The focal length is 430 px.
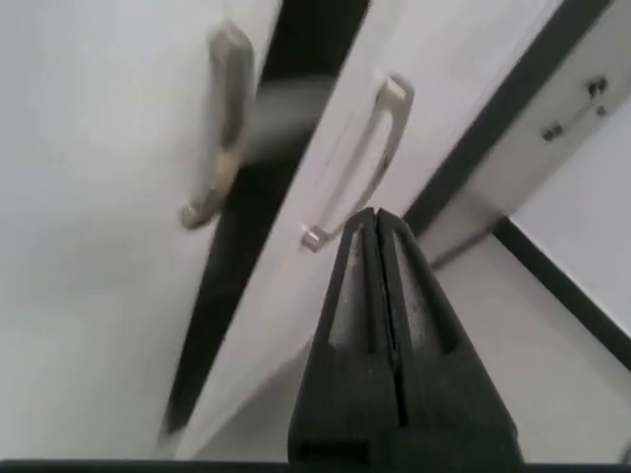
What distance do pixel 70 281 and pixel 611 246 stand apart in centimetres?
122.5

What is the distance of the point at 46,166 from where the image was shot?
0.453 feet

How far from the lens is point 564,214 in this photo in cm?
110.9

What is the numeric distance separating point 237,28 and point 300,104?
0.190ft

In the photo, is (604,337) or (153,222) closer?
(153,222)

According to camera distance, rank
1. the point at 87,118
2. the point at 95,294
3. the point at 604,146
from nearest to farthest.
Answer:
the point at 87,118 → the point at 95,294 → the point at 604,146

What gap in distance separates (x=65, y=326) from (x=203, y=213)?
0.250ft

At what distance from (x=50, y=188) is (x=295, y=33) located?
0.367 feet

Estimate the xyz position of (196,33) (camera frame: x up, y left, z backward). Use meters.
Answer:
(0.070, 0.041, -0.150)

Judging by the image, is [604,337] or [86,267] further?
[604,337]

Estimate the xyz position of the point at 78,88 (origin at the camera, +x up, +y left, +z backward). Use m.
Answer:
(0.044, 0.071, -0.132)

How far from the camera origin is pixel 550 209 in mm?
1134

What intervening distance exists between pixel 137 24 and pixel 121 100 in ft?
0.081

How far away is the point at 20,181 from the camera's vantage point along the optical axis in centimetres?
13.4

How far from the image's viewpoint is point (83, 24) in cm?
12.3

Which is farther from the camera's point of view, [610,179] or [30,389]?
[610,179]

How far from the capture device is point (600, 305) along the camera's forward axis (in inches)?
44.01

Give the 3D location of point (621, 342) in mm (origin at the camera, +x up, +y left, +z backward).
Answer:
(-290, -838, -1109)

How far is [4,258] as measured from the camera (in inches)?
5.71

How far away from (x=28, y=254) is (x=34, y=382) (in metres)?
0.082

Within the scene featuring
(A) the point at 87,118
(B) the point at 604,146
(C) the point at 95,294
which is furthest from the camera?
(B) the point at 604,146

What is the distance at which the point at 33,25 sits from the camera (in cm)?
11.5

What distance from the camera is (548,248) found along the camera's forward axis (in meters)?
1.174
